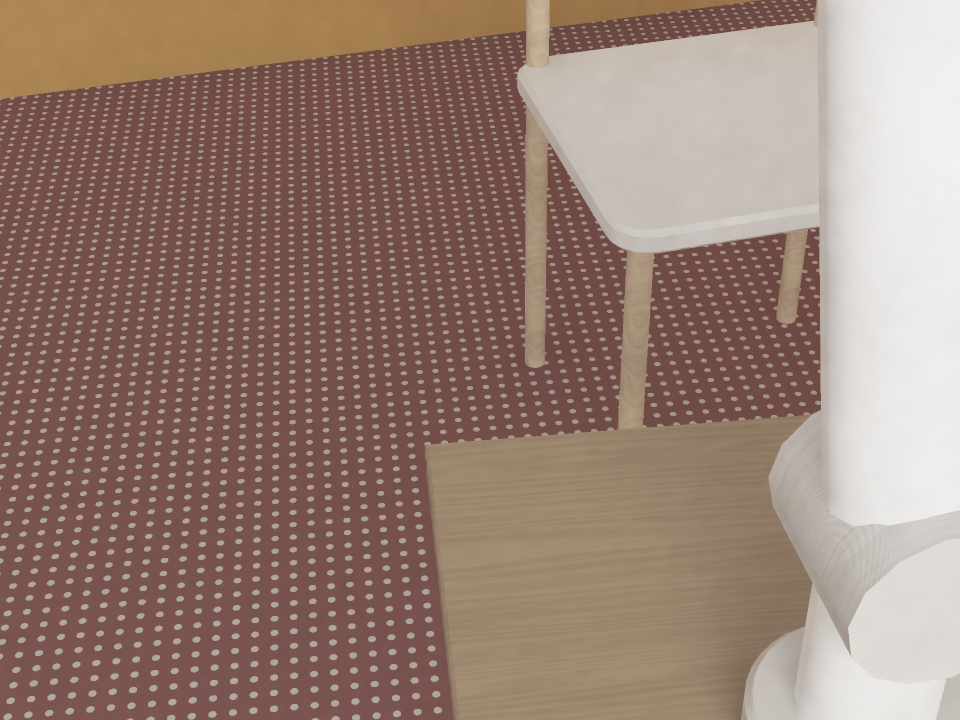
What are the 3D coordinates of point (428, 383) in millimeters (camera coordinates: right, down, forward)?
(-71, 32, 2098)

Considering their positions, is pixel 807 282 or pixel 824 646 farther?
pixel 807 282

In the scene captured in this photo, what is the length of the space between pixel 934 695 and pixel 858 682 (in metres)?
0.04

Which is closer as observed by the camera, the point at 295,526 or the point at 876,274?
the point at 876,274

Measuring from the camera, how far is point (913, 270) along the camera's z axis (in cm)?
59.3

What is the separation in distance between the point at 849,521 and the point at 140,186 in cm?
200.7

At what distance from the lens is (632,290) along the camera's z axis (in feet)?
5.24

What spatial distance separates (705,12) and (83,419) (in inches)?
62.74

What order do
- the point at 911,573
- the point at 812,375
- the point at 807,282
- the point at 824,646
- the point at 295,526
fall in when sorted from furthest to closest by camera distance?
the point at 807,282
the point at 812,375
the point at 295,526
the point at 824,646
the point at 911,573

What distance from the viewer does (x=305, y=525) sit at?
1877 millimetres

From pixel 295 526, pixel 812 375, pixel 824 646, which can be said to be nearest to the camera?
pixel 824 646

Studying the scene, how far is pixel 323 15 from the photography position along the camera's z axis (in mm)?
2850

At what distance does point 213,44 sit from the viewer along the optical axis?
282.8 cm

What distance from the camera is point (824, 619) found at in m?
0.75

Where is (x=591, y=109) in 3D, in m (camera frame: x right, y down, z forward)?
(0.129, -0.290, 1.757)

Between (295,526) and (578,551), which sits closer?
(578,551)

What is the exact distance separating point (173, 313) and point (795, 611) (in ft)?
4.89

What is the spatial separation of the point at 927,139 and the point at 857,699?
323 millimetres

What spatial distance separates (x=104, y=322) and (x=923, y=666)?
1.70 meters

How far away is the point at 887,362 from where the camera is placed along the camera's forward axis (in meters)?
0.62

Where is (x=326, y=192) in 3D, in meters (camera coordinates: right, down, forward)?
(-0.253, -0.276, 2.505)

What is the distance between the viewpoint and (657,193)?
63.28 inches

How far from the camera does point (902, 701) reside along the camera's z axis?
0.76 meters
